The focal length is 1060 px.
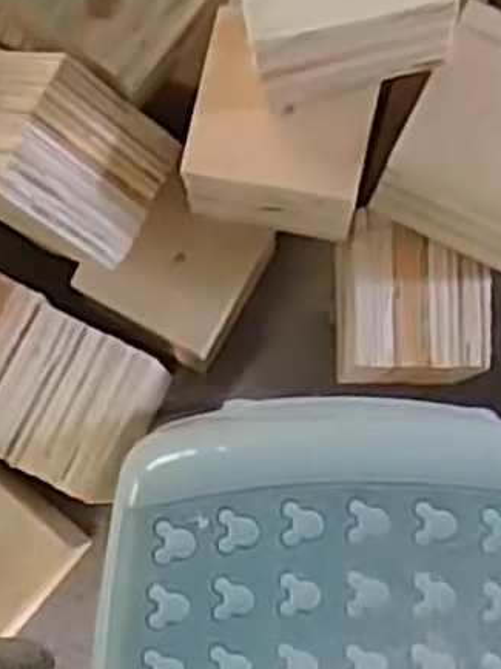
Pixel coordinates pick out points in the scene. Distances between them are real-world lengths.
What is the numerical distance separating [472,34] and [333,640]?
0.331m

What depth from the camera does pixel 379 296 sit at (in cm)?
61.6

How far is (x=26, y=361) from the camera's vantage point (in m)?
0.624

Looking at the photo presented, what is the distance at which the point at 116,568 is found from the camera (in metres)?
0.395

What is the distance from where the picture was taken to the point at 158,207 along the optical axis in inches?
24.98

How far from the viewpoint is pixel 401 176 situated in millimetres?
560

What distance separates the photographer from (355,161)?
1.847 ft

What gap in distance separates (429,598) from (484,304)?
0.269 metres

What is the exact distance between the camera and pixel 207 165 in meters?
0.575

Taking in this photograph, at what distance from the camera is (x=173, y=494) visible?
1.288 ft

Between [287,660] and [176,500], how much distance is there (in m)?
0.071

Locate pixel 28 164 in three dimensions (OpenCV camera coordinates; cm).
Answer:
(-11.9, -9.1, 56.8)

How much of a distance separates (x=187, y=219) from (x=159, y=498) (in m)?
0.279

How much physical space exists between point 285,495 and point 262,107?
0.252 meters

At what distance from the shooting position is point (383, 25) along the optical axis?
0.490 m

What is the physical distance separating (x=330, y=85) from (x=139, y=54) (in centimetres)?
10.4

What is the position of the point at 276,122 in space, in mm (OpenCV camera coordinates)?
(13, -110, 569)

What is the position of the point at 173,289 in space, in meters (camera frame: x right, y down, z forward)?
(-0.047, -0.027, 0.642)
